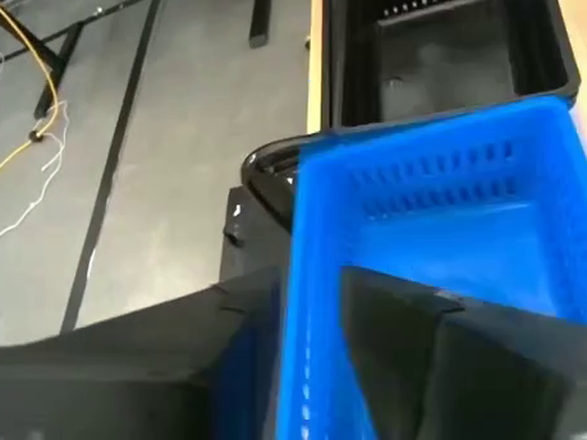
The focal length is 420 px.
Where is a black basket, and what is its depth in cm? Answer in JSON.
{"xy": [446, 45], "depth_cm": 28.7}
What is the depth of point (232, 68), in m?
1.567
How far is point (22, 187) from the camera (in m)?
1.852
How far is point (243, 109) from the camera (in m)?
1.456
